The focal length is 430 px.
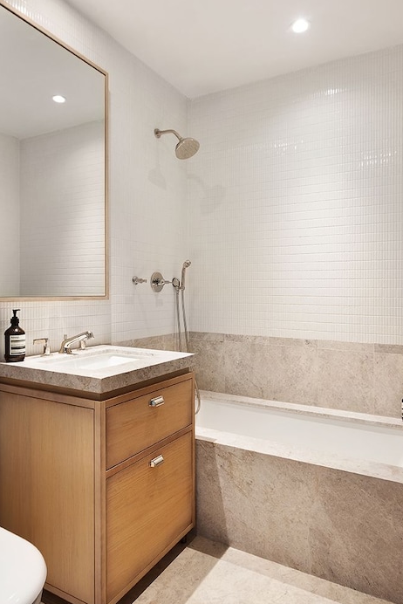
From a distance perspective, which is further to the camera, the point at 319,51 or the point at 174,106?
the point at 174,106

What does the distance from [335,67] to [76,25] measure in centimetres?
151

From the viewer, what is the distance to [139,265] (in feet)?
8.62

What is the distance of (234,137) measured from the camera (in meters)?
2.90

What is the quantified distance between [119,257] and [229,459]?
125 cm

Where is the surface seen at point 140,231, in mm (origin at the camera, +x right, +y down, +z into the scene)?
(-375, -437, 2630)

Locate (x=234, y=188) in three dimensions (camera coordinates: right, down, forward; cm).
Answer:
(23, -79, 291)

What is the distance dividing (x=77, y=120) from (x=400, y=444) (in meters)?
2.37

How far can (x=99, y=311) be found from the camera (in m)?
2.32

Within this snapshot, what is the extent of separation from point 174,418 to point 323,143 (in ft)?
6.11

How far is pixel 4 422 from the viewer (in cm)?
172

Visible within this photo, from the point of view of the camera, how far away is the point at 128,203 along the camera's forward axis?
99.0 inches

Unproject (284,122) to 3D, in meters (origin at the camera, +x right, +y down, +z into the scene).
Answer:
(0.54, -1.16, 2.72)

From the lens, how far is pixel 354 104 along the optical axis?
8.20ft

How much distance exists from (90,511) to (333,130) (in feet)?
7.84

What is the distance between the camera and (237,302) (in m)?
2.91

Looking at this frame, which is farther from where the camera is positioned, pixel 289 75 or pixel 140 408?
pixel 289 75

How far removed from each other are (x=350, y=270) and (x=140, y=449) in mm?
1610

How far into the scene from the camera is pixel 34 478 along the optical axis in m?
1.65

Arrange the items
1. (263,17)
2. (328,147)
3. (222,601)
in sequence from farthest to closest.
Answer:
(328,147), (263,17), (222,601)

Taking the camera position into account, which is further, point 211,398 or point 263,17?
point 211,398

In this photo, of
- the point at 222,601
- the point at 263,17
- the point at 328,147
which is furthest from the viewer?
the point at 328,147

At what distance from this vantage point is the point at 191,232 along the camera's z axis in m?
3.09
